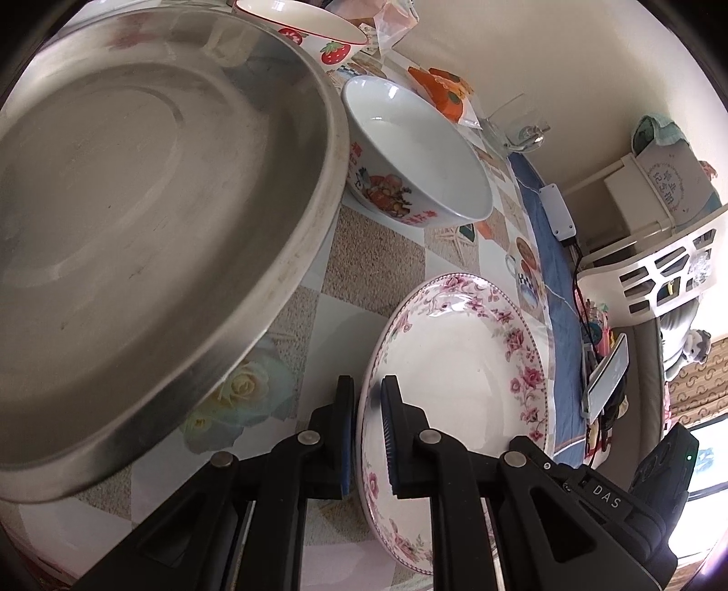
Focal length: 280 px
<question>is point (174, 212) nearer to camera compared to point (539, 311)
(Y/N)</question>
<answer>Y</answer>
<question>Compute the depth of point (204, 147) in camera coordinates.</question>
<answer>Around 0.088 m</answer>
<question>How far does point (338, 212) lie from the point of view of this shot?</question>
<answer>Around 0.154 m</answer>
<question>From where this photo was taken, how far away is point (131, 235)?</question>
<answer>Around 0.068 m</answer>
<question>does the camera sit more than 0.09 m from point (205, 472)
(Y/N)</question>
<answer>N</answer>
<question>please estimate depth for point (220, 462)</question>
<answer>Around 0.064 m</answer>
